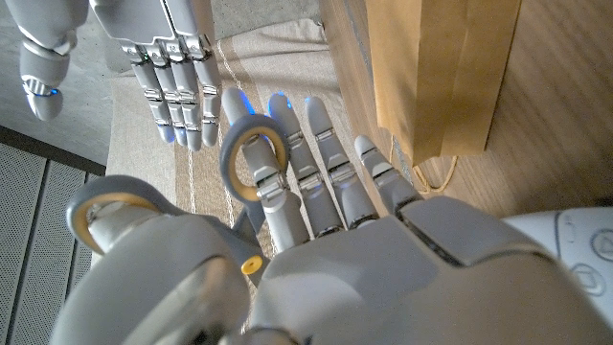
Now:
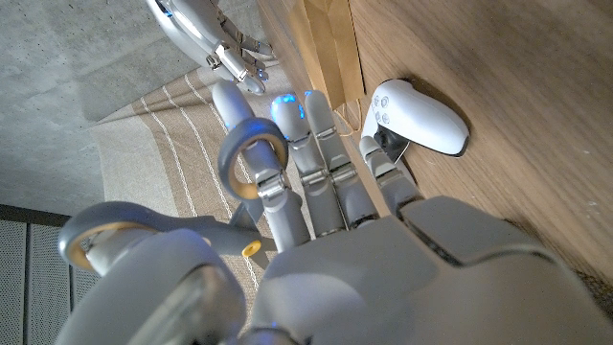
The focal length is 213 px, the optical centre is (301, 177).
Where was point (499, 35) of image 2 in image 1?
out of view
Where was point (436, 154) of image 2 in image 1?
out of view
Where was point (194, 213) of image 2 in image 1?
[193, 206]
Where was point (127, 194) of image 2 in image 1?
[130, 163]
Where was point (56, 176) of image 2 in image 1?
[77, 120]
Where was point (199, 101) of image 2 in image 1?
[228, 74]
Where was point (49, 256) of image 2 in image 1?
[62, 196]
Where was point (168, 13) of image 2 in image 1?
out of view
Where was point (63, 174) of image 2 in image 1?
[84, 120]
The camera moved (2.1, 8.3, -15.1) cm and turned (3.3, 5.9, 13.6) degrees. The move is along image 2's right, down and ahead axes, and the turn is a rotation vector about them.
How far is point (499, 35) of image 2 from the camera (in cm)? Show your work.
In image 1: out of view, so can't triangulate
Estimated depth ~ 14.8 cm
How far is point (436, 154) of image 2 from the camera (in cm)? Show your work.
In image 1: out of view, so can't triangulate
Estimated depth ~ 25.3 cm
